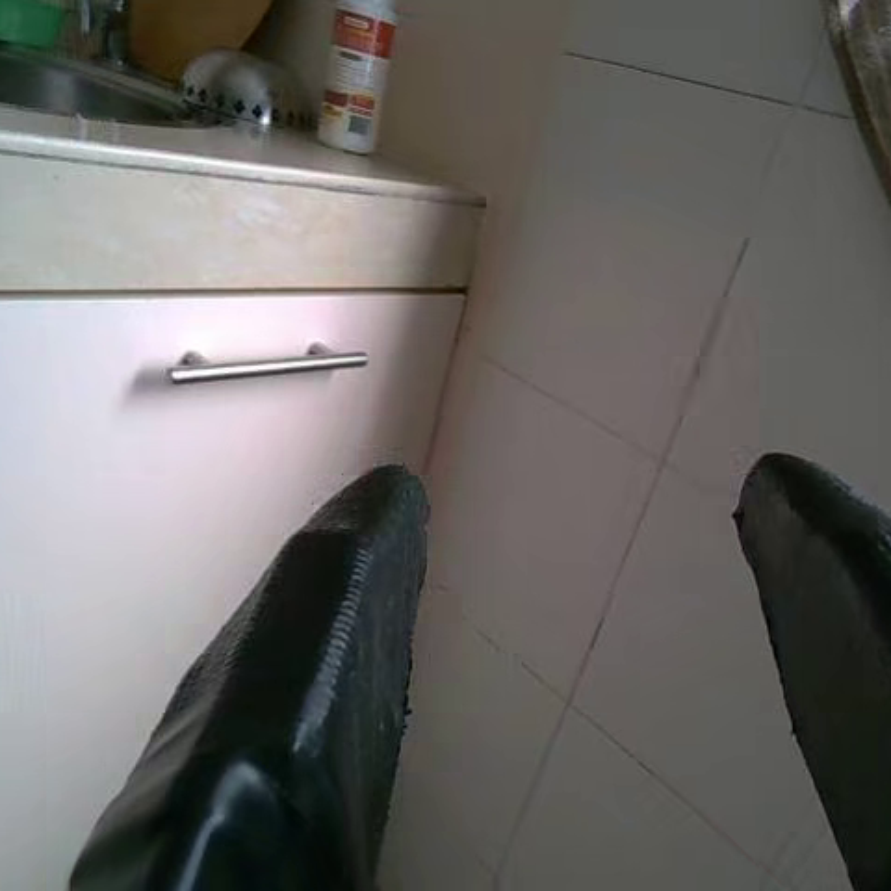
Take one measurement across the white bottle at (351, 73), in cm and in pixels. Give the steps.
True size ≈ 4.7 cm
Opposite edges: (328, 70), (387, 78)
Size in pixels = √((387 - 328)² + (78 - 70)²) = 60 px
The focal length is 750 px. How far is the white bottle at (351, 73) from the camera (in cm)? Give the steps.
Distance from the camera = focal length × true size / size in pixels = 750 × 4.7 / 60 = 58.8 cm
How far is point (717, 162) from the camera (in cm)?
48.6
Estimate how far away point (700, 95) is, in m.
0.487
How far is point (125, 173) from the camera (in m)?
0.404
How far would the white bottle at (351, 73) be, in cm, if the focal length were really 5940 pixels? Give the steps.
Distance from the camera = focal length × true size / size in pixels = 5940 × 4.7 / 60 = 465.3 cm
